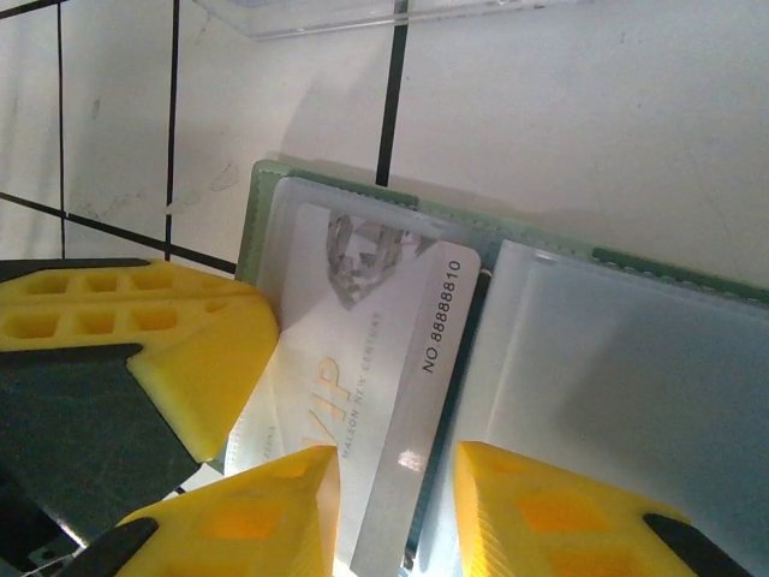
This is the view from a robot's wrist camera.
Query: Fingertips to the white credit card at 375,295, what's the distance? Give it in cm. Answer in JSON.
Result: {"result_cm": 3.9}
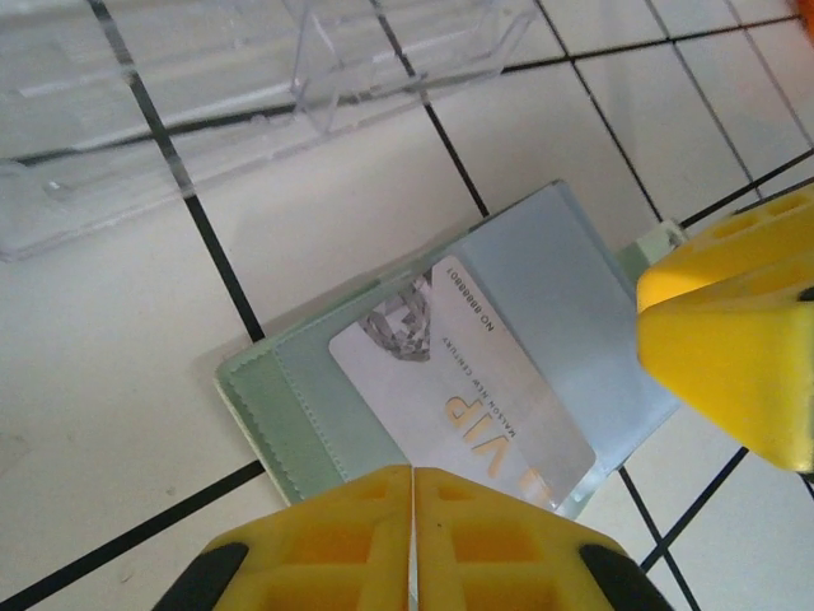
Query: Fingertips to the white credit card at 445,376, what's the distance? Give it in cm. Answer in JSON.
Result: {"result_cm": 6.5}
